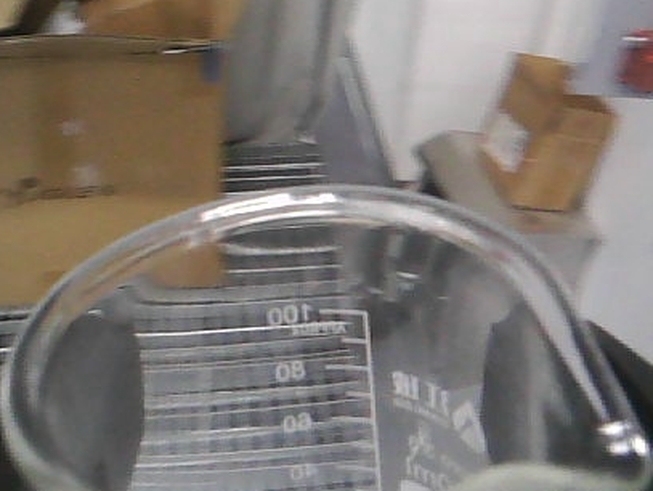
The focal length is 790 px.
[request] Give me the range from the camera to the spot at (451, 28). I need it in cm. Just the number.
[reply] 163.3
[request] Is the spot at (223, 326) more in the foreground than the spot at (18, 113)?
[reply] yes
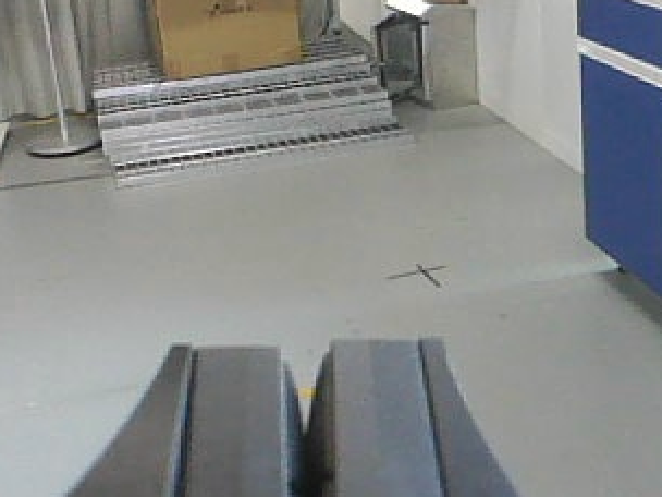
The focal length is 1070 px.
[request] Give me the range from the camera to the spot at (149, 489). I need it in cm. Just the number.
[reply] 9.0
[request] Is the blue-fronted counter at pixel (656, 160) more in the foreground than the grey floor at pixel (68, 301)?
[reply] yes
